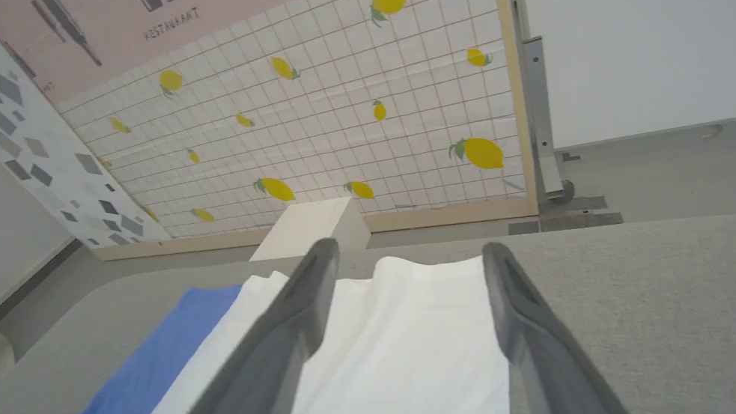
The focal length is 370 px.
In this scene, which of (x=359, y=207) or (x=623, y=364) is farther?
(x=359, y=207)

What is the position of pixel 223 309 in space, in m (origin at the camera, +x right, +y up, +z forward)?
(-0.172, -0.124, 0.454)

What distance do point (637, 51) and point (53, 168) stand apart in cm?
181.3

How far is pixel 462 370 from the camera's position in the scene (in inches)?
10.69

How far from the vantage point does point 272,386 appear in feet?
0.216

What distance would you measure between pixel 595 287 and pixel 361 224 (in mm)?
805

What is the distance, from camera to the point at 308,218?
1028mm

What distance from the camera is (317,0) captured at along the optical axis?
744mm

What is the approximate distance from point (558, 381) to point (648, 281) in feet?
0.944

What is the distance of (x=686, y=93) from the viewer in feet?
2.588

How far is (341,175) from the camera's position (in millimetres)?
1003

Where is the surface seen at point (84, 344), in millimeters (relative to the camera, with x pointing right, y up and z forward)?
(-390, -191, 526)

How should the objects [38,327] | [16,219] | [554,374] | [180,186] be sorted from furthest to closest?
[16,219], [38,327], [180,186], [554,374]

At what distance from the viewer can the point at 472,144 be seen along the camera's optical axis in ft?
2.713

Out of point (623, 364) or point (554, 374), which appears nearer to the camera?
point (554, 374)

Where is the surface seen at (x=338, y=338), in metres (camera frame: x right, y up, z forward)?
(-0.026, -0.123, 0.345)

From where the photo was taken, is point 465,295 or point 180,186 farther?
point 180,186

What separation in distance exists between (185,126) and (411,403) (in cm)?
102.0

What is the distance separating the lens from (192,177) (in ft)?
3.906

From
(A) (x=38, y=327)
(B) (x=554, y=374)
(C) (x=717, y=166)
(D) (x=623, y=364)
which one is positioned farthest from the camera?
(A) (x=38, y=327)

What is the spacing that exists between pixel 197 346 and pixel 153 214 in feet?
3.716

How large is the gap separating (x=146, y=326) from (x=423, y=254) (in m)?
0.376

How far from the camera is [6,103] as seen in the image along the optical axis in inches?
47.27
